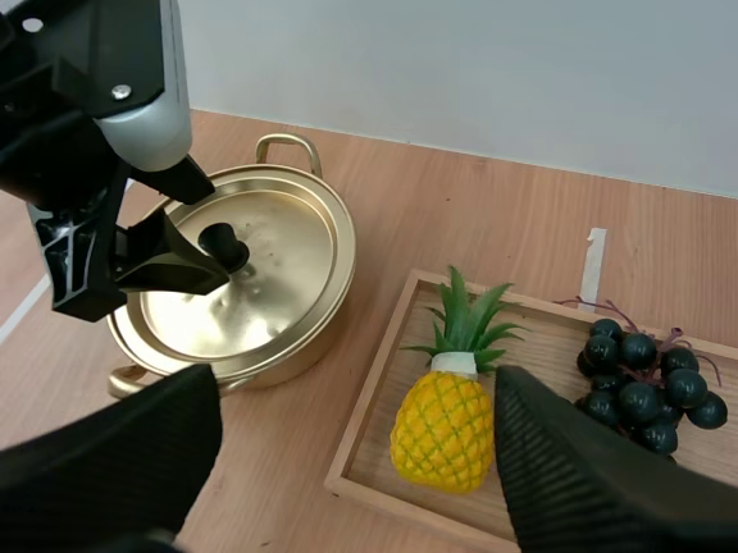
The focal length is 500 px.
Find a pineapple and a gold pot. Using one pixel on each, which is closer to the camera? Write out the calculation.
Pineapple: at (442, 430), depth ≈ 26.7 cm
Gold pot: at (254, 328), depth ≈ 30.8 cm
Compare the depths: 26.7 < 30.8
Answer: pineapple
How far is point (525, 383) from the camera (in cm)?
10.3
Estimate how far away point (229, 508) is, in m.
0.317
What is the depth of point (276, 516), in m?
0.312
